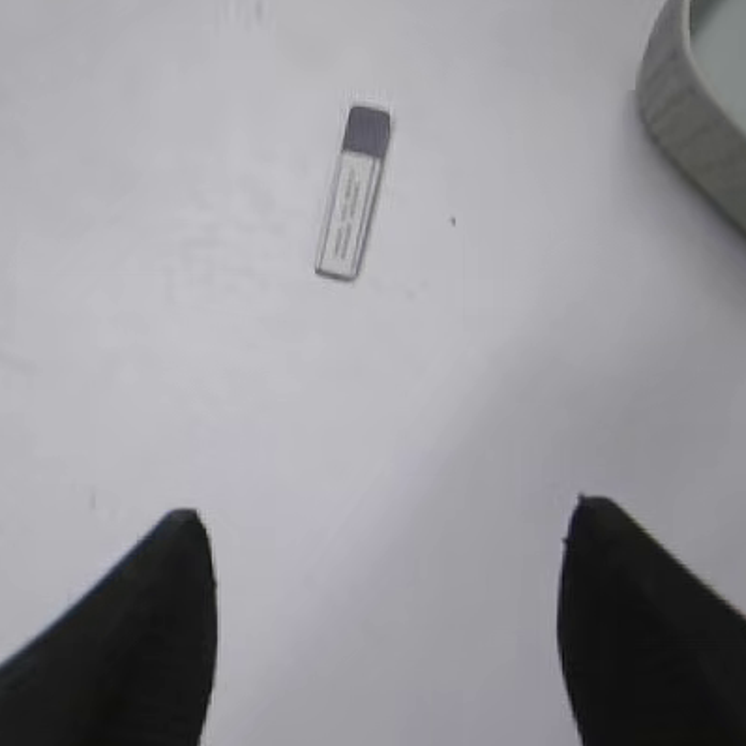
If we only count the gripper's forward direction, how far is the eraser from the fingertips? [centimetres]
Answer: The eraser: 23.2 cm.
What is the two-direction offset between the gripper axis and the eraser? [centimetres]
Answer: Just 0.8 cm left and 0.0 cm up.
